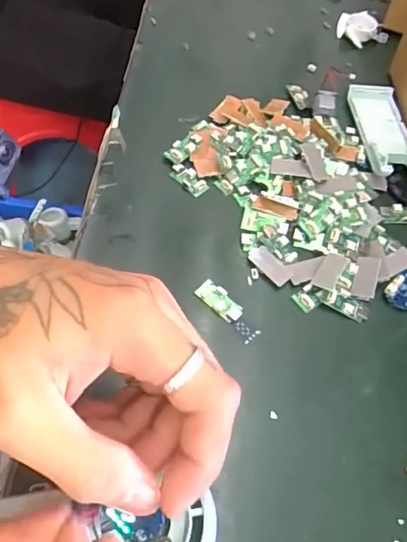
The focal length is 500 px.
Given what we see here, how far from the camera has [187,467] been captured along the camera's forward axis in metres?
0.180

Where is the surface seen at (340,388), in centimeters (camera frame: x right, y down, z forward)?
(8.1, 7.0, 30.0)

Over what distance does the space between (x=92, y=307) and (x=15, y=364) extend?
0.107 ft

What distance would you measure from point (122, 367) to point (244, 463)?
0.431 feet

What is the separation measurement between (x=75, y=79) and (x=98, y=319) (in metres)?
0.636

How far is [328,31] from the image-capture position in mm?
485

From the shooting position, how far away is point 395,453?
0.286 m

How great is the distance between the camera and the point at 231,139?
0.386m

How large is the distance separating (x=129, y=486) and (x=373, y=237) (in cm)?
25.0

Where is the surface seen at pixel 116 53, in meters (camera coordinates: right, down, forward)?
(-0.122, -0.305, 0.689)

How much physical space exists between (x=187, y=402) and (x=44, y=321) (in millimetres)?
58

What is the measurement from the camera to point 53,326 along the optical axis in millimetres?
169

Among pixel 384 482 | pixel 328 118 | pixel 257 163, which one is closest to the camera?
pixel 384 482

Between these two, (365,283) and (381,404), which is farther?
(365,283)

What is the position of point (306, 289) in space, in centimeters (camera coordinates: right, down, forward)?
(6.8, 1.2, 33.2)

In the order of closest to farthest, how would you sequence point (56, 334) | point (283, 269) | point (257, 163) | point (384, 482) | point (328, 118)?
1. point (56, 334)
2. point (384, 482)
3. point (283, 269)
4. point (257, 163)
5. point (328, 118)

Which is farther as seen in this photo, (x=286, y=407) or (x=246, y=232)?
(x=246, y=232)

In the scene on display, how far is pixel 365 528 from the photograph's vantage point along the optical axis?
0.264m

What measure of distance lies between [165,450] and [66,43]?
670 mm

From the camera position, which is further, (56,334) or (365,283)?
(365,283)

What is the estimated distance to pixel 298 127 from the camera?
0.394 meters

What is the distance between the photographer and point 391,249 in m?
0.356

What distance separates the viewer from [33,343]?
0.549 feet
